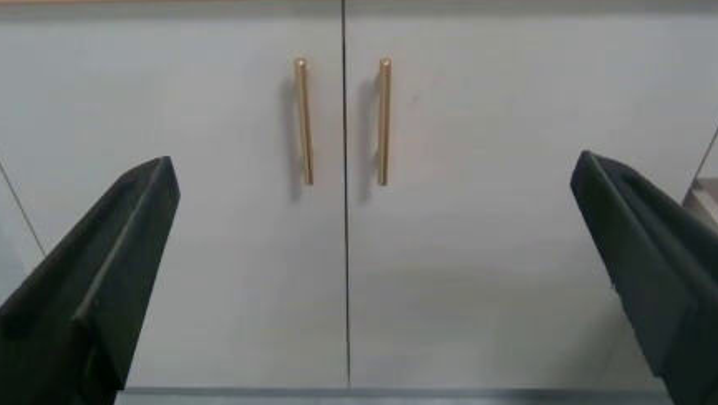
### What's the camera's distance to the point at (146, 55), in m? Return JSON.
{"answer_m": 0.499}

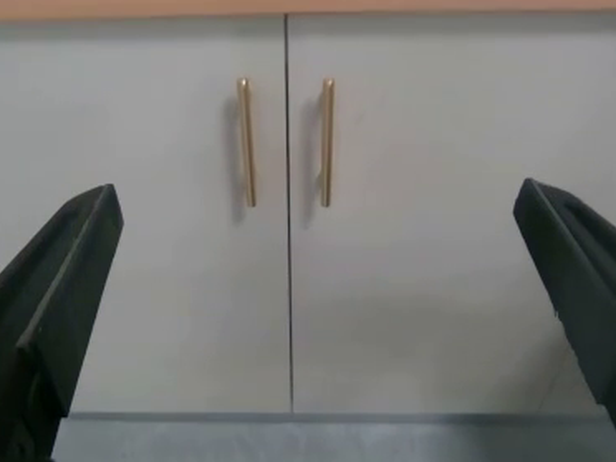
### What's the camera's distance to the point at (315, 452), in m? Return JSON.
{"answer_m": 0.911}

